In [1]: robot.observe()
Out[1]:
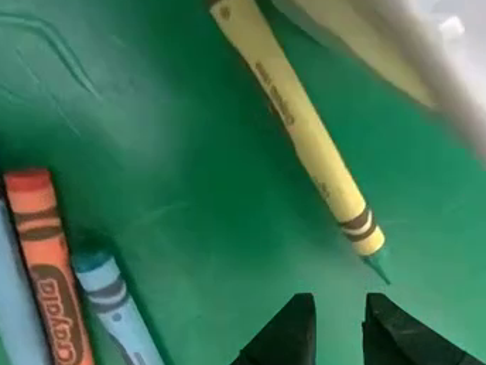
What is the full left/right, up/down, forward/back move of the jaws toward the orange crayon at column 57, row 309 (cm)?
6.9 to the left, 0.3 up, 0.0 back
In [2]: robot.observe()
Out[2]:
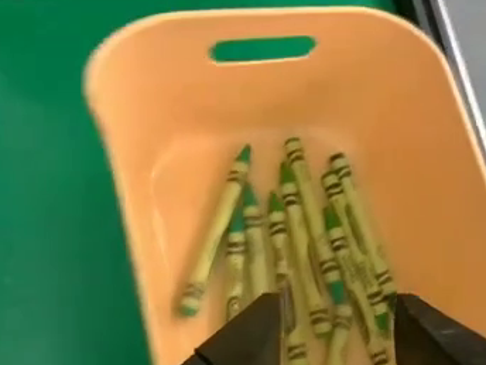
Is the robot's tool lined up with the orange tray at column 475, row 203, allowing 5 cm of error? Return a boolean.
False
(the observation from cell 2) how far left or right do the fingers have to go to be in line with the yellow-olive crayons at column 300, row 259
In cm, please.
1.3 to the left
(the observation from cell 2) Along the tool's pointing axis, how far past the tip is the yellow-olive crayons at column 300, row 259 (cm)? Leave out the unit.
11.4
